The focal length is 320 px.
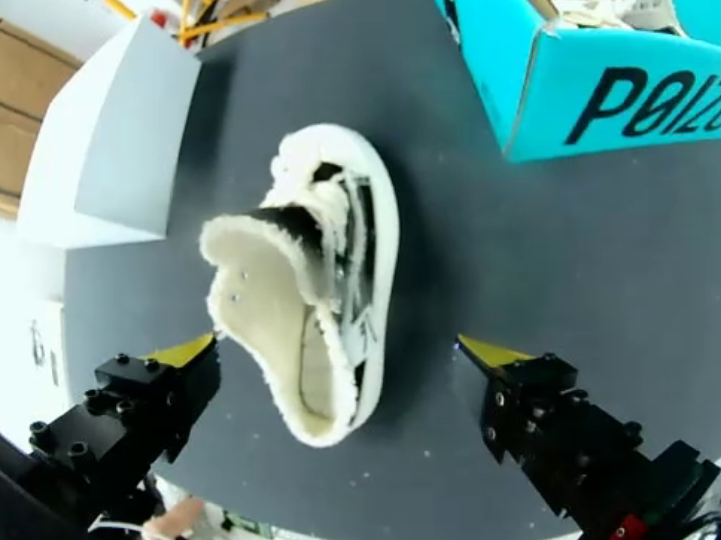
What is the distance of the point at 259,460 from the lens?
28.1cm

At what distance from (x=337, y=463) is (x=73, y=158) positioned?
0.711m

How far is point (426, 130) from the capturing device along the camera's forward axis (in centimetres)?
26.2

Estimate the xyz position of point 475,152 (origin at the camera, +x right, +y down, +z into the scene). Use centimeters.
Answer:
(10.2, -9.9, 24.7)

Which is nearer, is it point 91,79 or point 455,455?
point 455,455

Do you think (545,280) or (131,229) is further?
(131,229)

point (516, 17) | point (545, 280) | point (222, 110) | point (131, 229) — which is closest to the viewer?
point (516, 17)

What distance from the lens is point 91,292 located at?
0.406m

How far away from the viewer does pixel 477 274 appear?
0.241m

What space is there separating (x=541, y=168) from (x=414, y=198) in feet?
0.385

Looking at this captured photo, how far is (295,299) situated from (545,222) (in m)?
0.213

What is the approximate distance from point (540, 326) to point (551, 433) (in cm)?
19.4

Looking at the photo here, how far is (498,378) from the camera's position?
0.266 feet

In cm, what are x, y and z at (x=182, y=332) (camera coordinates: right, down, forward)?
(-20.7, 7.9, 32.6)

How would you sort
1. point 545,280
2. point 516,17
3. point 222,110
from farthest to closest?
point 222,110, point 545,280, point 516,17

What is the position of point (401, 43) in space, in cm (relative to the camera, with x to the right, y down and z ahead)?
(4.9, -24.2, 27.6)

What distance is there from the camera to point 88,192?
230mm

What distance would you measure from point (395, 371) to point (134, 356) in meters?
0.362

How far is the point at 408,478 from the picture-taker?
23.8cm

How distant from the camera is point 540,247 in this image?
0.743ft

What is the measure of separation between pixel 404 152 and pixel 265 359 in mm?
208

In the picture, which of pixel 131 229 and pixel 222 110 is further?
pixel 222 110

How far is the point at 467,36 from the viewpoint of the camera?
20.6cm
